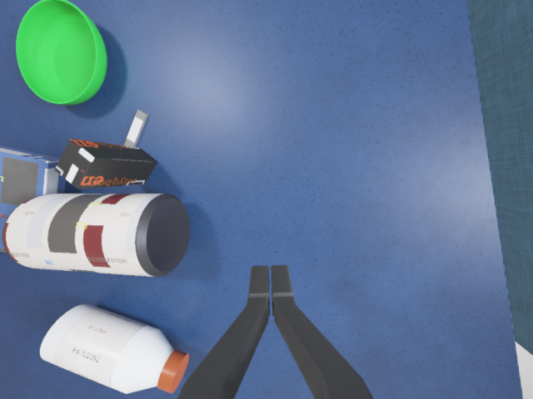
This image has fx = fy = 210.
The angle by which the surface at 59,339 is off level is 34 deg.
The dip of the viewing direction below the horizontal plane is 78 deg.
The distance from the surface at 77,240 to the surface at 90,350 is 11 cm.
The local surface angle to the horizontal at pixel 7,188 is 24 deg.
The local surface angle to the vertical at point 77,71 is 90 deg.
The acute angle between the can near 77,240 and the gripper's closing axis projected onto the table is 1 deg.
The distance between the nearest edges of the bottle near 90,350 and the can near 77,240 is 5 cm.
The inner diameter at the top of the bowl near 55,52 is 8 cm.
